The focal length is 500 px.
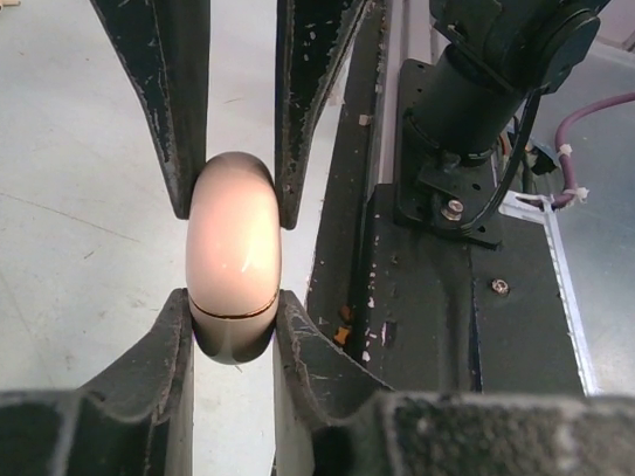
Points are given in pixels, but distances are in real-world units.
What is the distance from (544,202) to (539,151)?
0.06 meters

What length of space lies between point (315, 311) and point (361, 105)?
0.21m

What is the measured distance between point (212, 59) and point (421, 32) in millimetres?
231

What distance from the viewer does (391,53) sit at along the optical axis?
0.47 m

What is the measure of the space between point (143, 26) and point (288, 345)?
0.07m

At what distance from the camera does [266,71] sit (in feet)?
1.30

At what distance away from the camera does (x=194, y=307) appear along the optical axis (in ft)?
0.38

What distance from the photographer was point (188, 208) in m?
0.13

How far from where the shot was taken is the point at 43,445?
3.0 cm

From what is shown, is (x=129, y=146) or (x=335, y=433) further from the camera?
(x=129, y=146)

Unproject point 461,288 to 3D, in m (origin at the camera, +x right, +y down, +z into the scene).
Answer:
(0.081, 0.029, 0.303)

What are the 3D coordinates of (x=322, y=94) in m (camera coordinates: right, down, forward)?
(0.001, -0.031, 0.108)

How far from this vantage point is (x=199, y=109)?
127 millimetres

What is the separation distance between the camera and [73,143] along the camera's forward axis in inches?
11.34

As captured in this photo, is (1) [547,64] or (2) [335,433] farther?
(1) [547,64]

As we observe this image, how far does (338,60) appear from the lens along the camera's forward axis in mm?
103

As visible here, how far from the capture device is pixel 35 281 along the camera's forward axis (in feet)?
0.74

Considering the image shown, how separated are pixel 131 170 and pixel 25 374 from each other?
0.14m

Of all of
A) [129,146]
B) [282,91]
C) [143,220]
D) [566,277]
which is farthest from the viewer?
[566,277]

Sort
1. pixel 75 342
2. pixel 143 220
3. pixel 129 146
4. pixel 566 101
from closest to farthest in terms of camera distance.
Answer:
pixel 75 342 → pixel 143 220 → pixel 129 146 → pixel 566 101

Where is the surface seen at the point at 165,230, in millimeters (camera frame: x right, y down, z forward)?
(-84, -4, 268)

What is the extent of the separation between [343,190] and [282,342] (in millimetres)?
247
